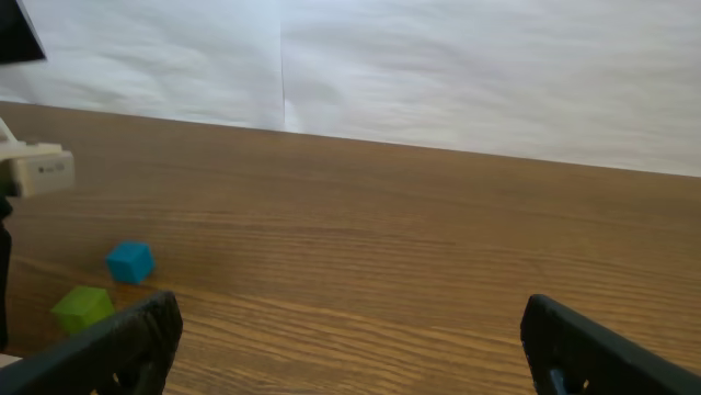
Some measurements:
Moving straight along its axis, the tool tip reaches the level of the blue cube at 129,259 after 7 in.
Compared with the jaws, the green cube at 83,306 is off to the left.
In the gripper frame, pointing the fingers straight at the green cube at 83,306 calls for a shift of 8 in left and 5 in down.
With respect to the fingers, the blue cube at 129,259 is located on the left.
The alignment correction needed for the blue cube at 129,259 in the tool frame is 8 in left and 5 in down.
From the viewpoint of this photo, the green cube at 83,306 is 11 in away.
